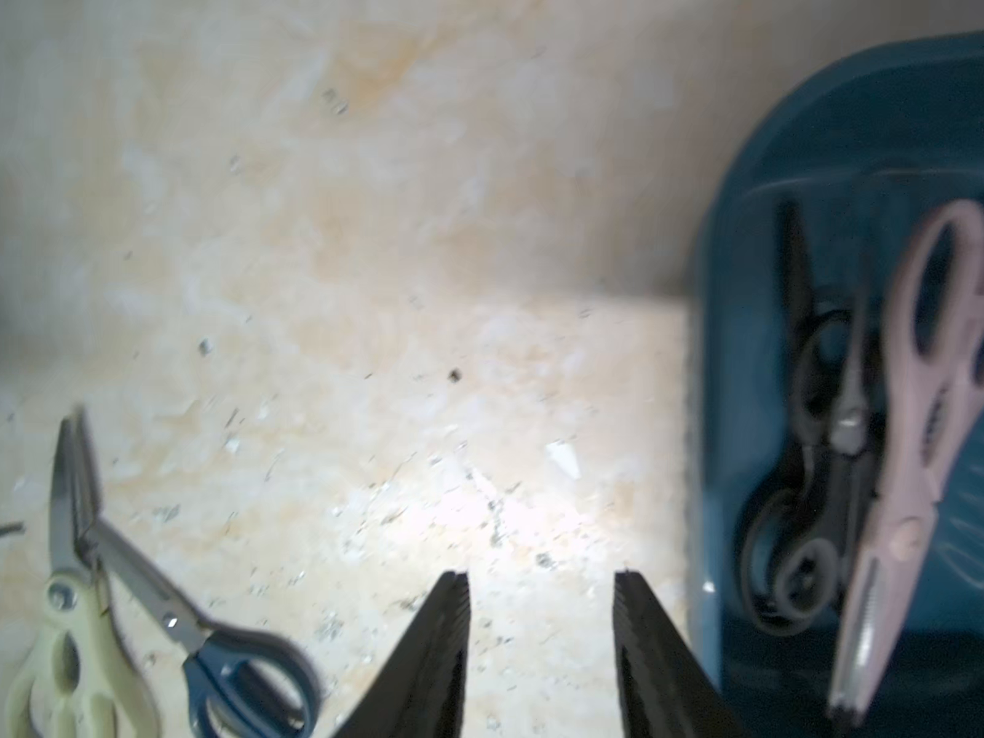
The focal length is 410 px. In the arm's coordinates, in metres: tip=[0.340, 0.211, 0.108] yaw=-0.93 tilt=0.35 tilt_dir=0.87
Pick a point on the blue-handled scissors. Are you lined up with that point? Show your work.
Blue-handled scissors: pixel (235, 698)
Spot straight below the gripper: (548, 452)
Error right in the image ≈ -0.160 m
Error up in the image ≈ -0.125 m
Image right, in the arm's axes = (cos(yaw), sin(yaw)) = (cos(-0.93), sin(-0.93)) = (0.598, -0.802)
Image up, in the arm's axes = (-sin(yaw), cos(yaw)) = (0.802, 0.598)
Move = error right × image right + error up × image up = -0.160 × (0.598, -0.802) + (-0.125) × (0.802, 0.598) = (-0.196, 0.054) m
New position = tip + move = (0.340, 0.211) + (-0.196, 0.054) = (0.144, 0.265) m
Distance to move = √((-0.196)² + 0.054²) = 0.203 m
Lined up (within 0.02 m)? 0.203 ≥ 0.02, so no
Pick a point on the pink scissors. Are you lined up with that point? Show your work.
Pink scissors: pixel (940, 390)
Spot straight below the gripper: (548, 452)
Error right in the image ≈ 0.147 m
Error up in the image ≈ 0.034 m
Image right, in the arm's axes = (cos(yaw), sin(yaw)) = (cos(-0.93), sin(-0.93)) = (0.598, -0.802)
Image up, in the arm's axes = (-sin(yaw), cos(yaw)) = (0.802, 0.598)
Move = error right × image right + error up × image up = 0.147 × (0.598, -0.802) + 0.034 × (0.802, 0.598) = (0.115, -0.098) m
New position = tip + move = (0.340, 0.211) + (0.115, -0.098) = (0.455, 0.113) m
Distance to move = √(0.115² + (-0.098)²) = 0.151 m
Lined up (within 0.02 m)? 0.151 ≥ 0.02, so no
